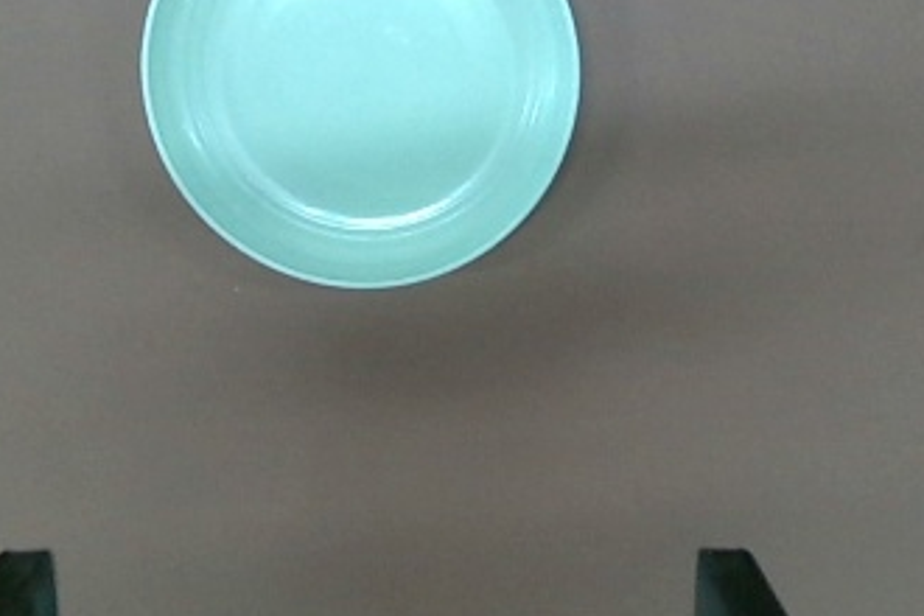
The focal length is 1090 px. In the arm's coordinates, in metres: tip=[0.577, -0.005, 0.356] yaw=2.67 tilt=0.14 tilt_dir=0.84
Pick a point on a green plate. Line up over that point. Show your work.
Green plate: at (362, 71)
Going straight down, the gripper lands at: (453, 126)
Offset right in the picture ≈ -0.043 m
Offset up in the picture ≈ 0.026 m
Picture right, in the arm's axes = (cos(yaw), sin(yaw)) = (cos(2.67), sin(2.67)) = (-0.891, 0.454)
Picture up, in the arm's axes = (-sin(yaw), cos(yaw)) = (-0.454, -0.891)
Move = offset right * picture right + offset up * picture up = -0.043 * (-0.891, 0.454) + 0.026 * (-0.454, -0.891) = (0.027, -0.043) m
Target = tip + move = (0.577, -0.005) + (0.027, -0.043) = (0.604, -0.048) m
Distance to move = sqrt(0.027^2 + (-0.043)^2) = 0.051 m
Already lined up (within 0.02 m)? 0.051 >= 0.02, so no
